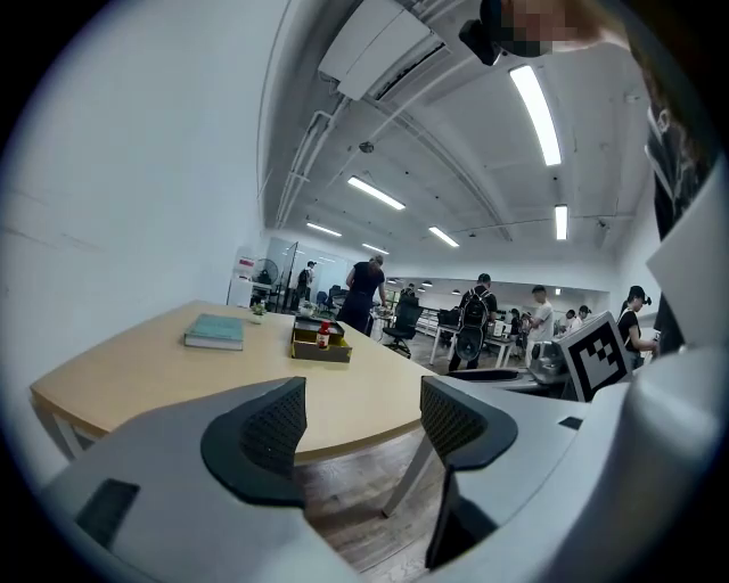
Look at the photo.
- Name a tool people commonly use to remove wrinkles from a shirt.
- An iron
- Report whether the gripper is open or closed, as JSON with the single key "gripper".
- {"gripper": "open"}
- How far off is the bottle at (324, 335) from whoever took this picture in m? Answer in JSON.
- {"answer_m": 0.62}
- distance camera the surface at (408, 317)
(Unit: m) Answer in JSON.
- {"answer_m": 3.32}
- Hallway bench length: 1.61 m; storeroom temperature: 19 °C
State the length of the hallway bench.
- 1.61 m
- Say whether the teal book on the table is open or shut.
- Shut
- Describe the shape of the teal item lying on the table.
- It is a flat rectangular block.
